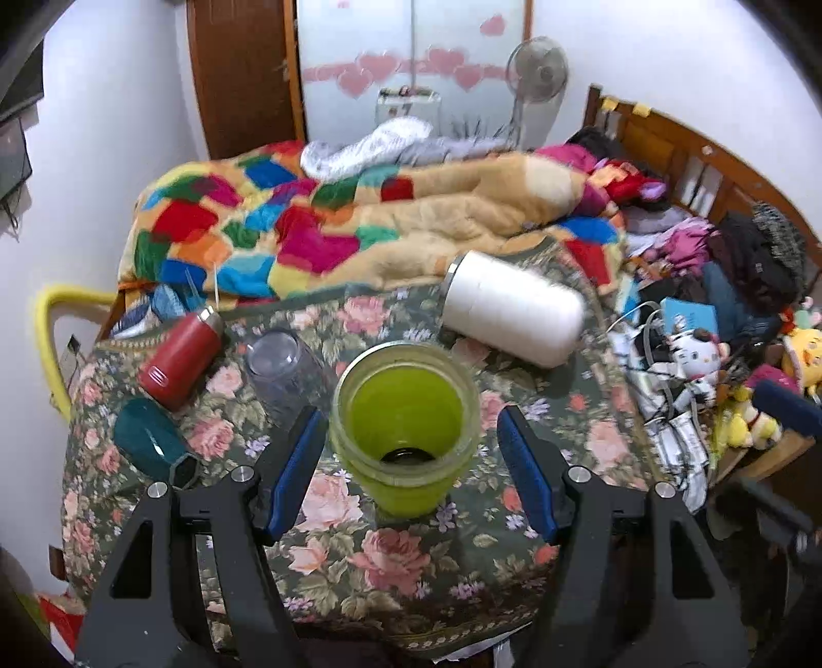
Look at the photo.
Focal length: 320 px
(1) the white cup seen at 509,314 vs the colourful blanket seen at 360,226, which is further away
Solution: the colourful blanket
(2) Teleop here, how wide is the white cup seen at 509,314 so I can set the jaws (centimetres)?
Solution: around 8.4 cm
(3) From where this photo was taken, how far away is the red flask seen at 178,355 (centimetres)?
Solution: around 27.0 cm
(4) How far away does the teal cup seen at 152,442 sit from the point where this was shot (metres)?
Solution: around 0.200 m
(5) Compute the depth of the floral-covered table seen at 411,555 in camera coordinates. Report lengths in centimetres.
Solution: around 20.8 cm
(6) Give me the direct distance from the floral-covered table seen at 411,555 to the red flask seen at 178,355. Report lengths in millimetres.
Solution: around 300 mm
